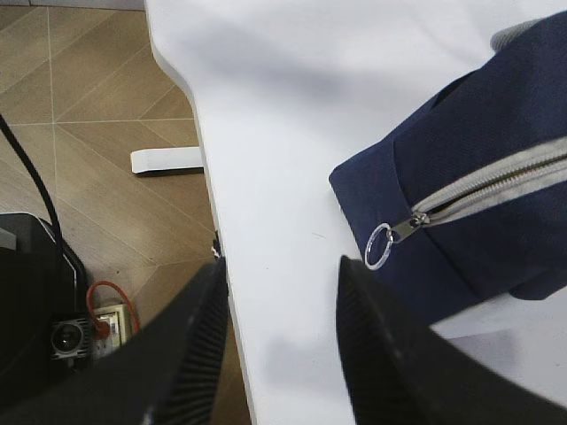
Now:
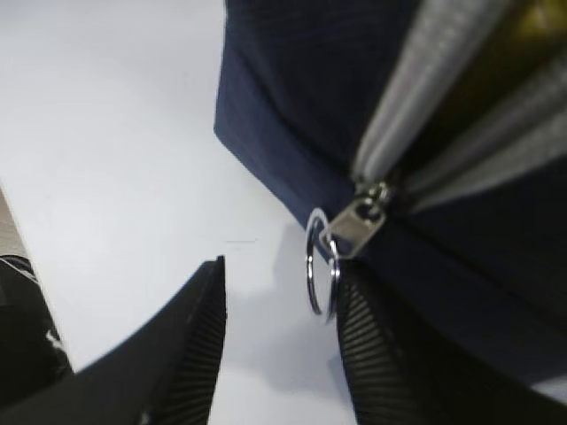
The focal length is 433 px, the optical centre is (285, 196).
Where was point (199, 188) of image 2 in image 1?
[302, 204]
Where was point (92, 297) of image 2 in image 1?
[239, 239]
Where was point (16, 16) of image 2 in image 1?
[228, 82]
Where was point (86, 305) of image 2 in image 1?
[235, 242]
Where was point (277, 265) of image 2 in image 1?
[333, 257]
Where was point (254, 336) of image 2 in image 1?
[314, 288]
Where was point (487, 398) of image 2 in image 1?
on the gripper
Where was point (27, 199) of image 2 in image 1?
[217, 180]
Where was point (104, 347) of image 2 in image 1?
[240, 266]
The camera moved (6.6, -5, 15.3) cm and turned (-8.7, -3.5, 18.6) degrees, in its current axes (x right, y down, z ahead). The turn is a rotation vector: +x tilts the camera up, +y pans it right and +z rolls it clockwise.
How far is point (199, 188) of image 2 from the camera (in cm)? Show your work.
Same point in image 1: (302, 204)
Lens distortion: small
Without the rotation = (302, 204) rotated by (8.7, 3.5, -18.6) degrees = (319, 129)
Disparity in x = 319 - 199 = 120 px
Pixels from centre = 319 - 285 = 34 px
Depth = (focal length · move right - pixels from centre · move ahead) / disparity = (433 · 6.6 - 34 · 15.3) / 120 = (2857.8 - 520.2) / 120 = 2337.6 / 120 = 19.5 cm
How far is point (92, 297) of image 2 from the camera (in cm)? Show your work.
Same point in image 1: (239, 239)
Lens distortion: small
Without the rotation = (239, 239) rotated by (8.7, 3.5, -18.6) degrees = (271, 182)
Disparity in x = 271 - 92 = 179 px
Pixels from centre = 271 - 285 = -14 px
Depth = (focal length · move right - pixels from centre · move ahead) / disparity = (433 · 6.6 - (-14) · 15.3) / 179 = (2857.8 - (-214.2)) / 179 = 3072 / 179 = 17.2 cm
